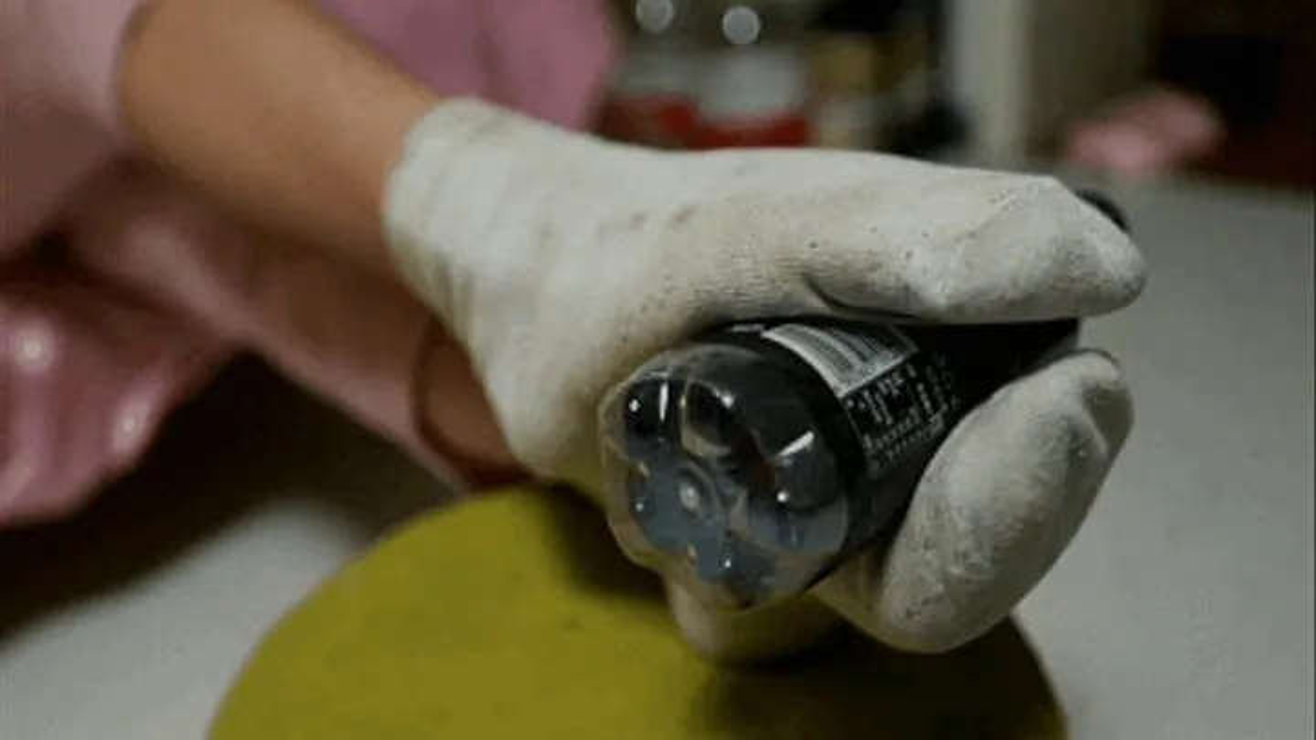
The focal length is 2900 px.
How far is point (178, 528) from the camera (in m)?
0.85
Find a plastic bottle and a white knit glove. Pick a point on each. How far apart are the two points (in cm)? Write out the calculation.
Plastic bottle: pixel (794, 441), depth ≈ 58.8 cm
White knit glove: pixel (775, 249), depth ≈ 62.1 cm
Difference in the image plane ≈ 4.0 cm
Depth difference = 62.1 - 58.8 = 3.3 cm
Total distance = √(difference in the image plane² + depth difference²) = √(4.0² + 3.3²) = 5.2 cm
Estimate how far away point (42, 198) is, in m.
0.78
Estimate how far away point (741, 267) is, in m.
0.63
